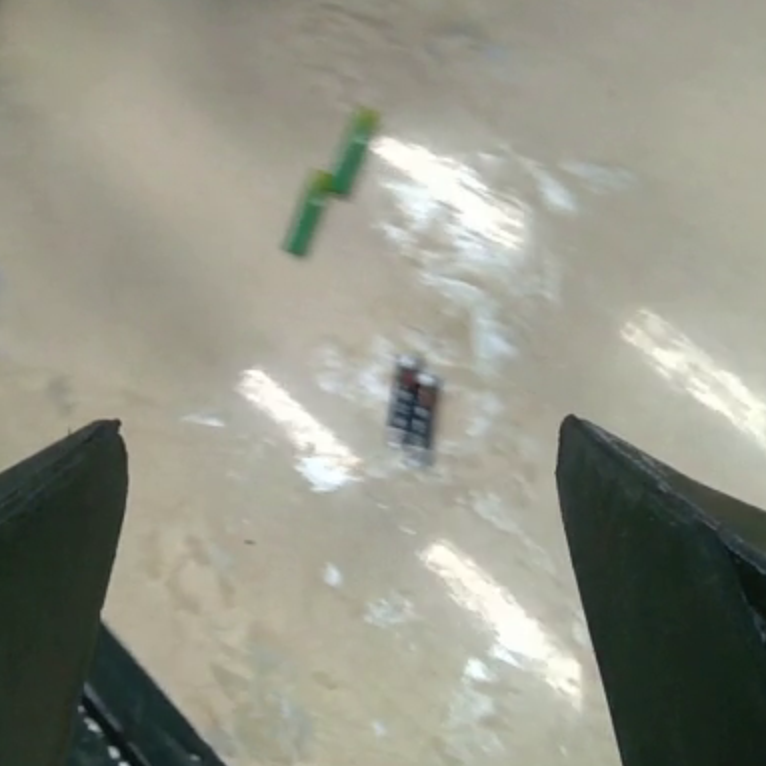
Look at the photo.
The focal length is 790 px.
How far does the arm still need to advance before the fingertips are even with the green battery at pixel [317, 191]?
8.7 inches from the fingertips.
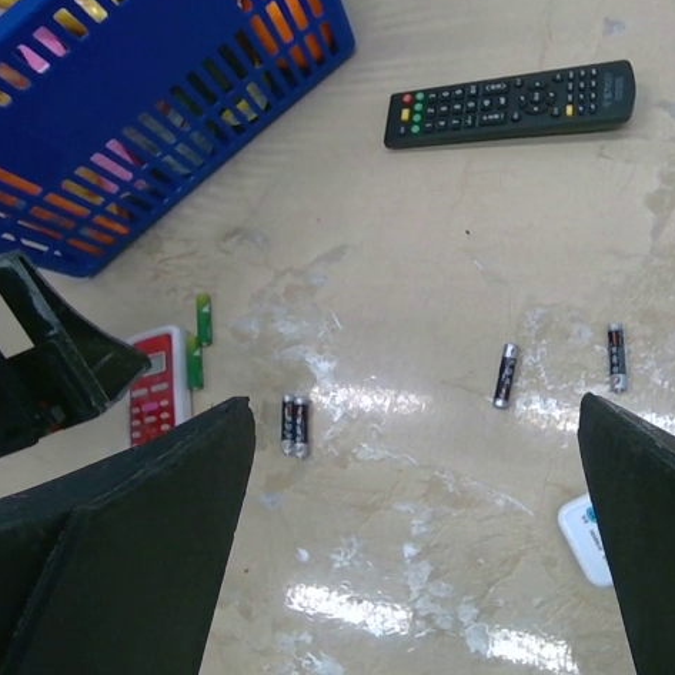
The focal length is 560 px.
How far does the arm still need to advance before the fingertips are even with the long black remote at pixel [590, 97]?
11.6 inches from the fingertips.
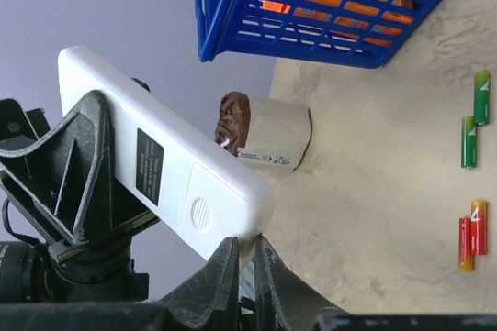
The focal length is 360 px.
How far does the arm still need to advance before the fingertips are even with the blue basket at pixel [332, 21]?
10.5 inches from the fingertips.
